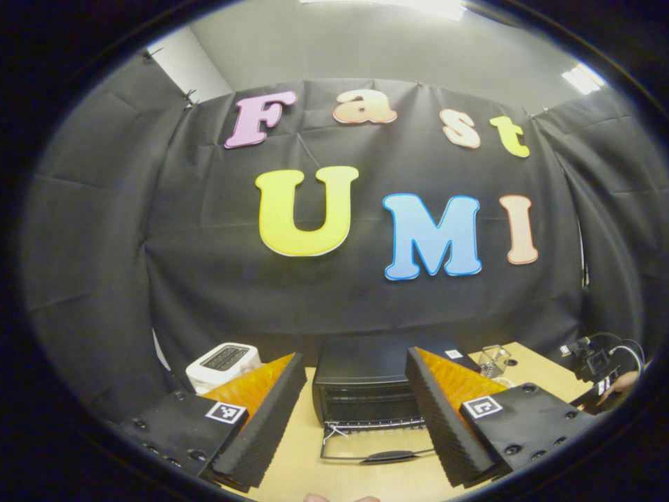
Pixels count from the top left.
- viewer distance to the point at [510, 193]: 0.674 meters.
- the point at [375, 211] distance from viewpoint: 0.706 meters.
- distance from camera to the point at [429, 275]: 0.686 meters.
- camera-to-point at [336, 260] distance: 0.708 meters.
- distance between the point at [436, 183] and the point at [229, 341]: 1.018 meters.
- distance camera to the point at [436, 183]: 0.699 meters.
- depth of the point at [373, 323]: 0.702 meters.
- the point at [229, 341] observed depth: 0.727 meters.
